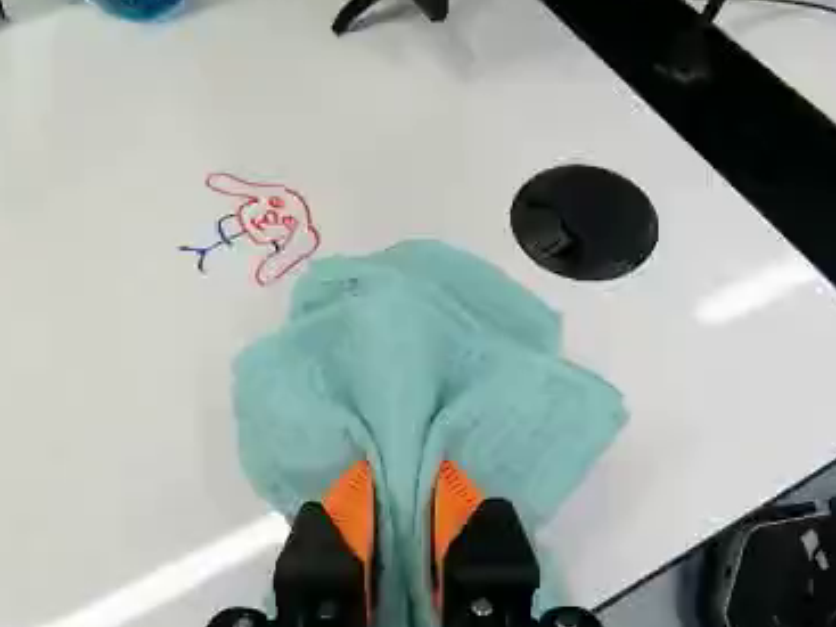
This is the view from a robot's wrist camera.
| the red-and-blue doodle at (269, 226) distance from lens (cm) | 34 |
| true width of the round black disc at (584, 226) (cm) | 9 |
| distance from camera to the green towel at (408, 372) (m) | 0.18 |
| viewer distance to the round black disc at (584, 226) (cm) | 33 |
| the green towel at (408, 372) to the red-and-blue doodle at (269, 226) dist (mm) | 207 |
